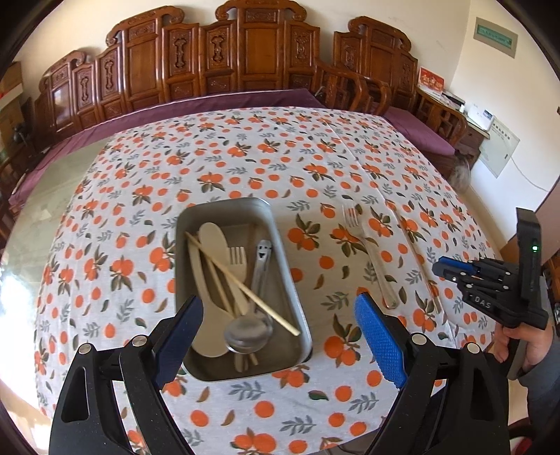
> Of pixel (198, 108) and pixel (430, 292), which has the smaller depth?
Pixel (430, 292).
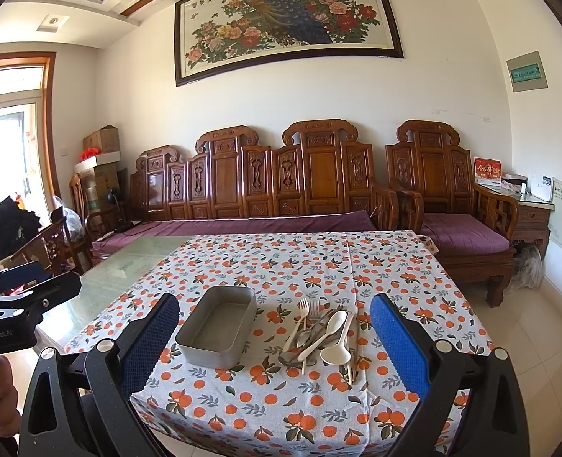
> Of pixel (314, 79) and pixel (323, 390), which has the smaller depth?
Pixel (323, 390).
